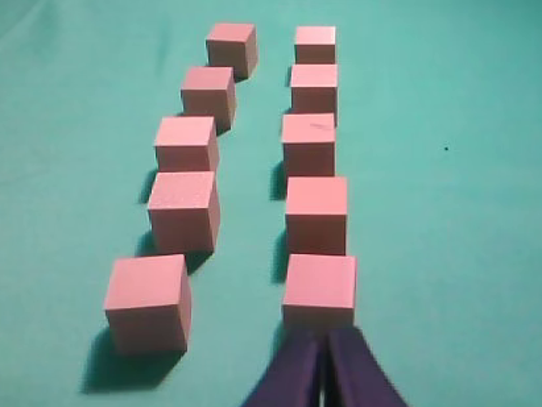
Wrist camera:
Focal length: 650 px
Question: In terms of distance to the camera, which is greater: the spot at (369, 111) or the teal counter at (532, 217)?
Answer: The spot at (369, 111).

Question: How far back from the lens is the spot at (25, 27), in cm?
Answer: 57.3 cm.

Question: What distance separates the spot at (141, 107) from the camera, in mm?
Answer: 452 mm.

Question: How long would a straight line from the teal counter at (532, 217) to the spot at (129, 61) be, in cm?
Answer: 32.4 cm.

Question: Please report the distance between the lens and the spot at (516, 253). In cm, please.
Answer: 31.8 cm.

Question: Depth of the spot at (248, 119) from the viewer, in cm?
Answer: 43.4 cm.

